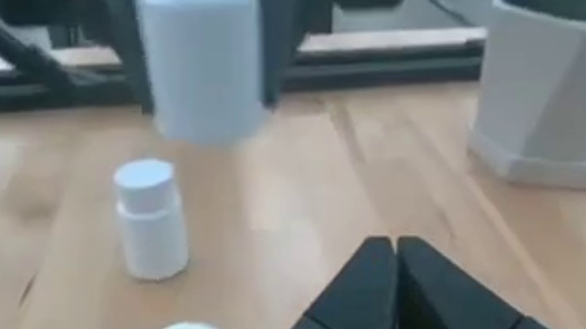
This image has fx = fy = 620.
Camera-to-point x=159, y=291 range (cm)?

39.9 centimeters

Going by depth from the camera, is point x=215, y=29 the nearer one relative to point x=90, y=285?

Yes

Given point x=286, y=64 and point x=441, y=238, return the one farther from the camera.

Point x=441, y=238

